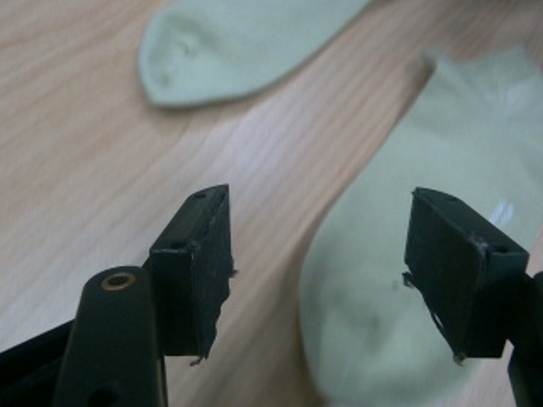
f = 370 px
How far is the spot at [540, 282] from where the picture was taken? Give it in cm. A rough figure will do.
7 centimeters
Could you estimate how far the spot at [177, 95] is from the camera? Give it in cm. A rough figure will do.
16 centimeters
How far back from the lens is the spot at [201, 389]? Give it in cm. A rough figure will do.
13 centimeters
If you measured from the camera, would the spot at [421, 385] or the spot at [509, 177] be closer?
the spot at [421, 385]
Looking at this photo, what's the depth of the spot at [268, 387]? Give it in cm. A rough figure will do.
13 centimeters
